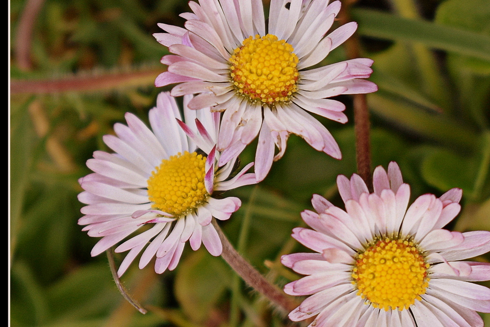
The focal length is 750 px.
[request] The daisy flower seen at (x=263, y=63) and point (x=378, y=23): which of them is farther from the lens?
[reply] Point (x=378, y=23) is the farther one.
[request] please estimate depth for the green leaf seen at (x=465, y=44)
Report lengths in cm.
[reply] It's roughly 9.6 centimetres from the lens.
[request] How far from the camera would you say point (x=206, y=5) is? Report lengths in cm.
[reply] 7.7 centimetres from the camera.
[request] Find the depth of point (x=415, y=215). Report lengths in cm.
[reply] The depth is 7.6 centimetres.
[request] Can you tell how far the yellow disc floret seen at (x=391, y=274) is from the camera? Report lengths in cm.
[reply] It's roughly 7.8 centimetres from the lens.
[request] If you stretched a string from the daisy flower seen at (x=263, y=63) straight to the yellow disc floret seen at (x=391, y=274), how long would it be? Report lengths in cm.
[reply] roughly 2.6 centimetres
